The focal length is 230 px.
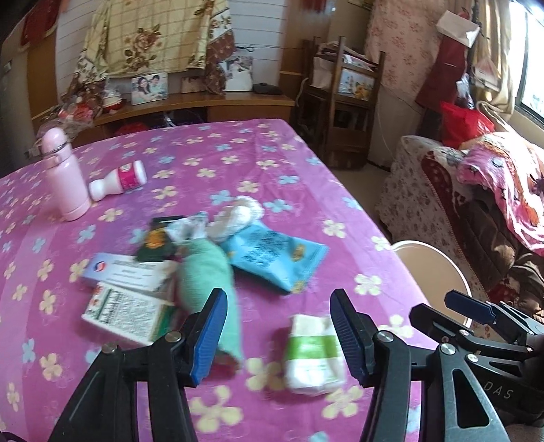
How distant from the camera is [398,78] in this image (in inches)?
46.67

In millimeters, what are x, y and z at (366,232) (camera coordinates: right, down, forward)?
(153, 17, 342)

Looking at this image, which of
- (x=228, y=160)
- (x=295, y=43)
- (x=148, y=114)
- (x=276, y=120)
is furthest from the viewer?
(x=295, y=43)

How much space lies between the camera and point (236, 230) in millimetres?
266

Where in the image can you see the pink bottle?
[67, 179]

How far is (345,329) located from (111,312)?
21.5 centimetres

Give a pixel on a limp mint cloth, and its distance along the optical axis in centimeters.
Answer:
(208, 278), 18.6 centimeters

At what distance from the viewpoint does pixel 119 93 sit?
42.77 inches

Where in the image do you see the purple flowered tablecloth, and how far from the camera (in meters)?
(241, 160), 0.476 meters

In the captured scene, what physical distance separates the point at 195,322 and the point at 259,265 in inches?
6.23

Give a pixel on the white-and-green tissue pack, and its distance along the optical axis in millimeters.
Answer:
[314, 355], 175 millimeters

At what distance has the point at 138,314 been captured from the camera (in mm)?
174

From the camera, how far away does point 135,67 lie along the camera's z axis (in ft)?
3.34

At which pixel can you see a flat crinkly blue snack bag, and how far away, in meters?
(277,256), 0.259 meters

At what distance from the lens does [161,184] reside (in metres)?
0.38

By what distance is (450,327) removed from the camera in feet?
0.32

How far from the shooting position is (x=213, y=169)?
440 millimetres

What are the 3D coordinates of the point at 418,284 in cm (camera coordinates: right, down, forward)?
(40.3, 16.8, 50.3)

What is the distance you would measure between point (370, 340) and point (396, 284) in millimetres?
241

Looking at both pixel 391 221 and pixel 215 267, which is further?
pixel 391 221

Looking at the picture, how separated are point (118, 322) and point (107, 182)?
277 mm

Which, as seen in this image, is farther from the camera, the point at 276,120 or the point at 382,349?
the point at 276,120
